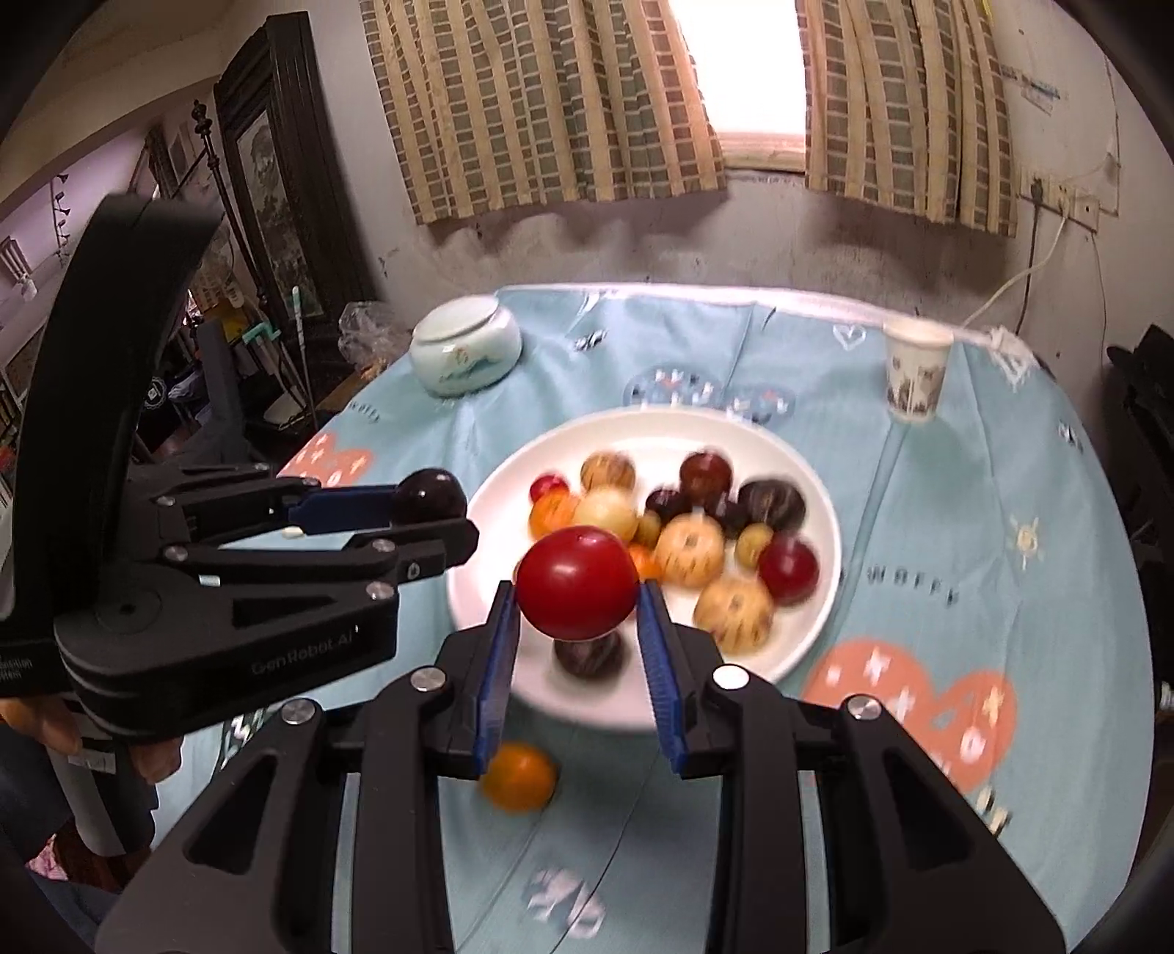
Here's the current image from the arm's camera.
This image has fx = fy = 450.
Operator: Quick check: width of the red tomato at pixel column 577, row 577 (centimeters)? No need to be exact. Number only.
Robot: 3
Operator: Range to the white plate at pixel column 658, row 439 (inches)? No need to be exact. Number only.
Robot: 14
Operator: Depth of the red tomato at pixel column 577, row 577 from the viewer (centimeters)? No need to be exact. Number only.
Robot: 11
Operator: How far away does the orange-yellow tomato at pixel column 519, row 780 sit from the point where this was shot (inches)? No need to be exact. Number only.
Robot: 7
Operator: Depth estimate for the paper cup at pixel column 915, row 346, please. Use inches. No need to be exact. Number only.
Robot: 12
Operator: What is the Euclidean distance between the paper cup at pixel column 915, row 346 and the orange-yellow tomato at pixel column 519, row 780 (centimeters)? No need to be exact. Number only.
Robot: 42
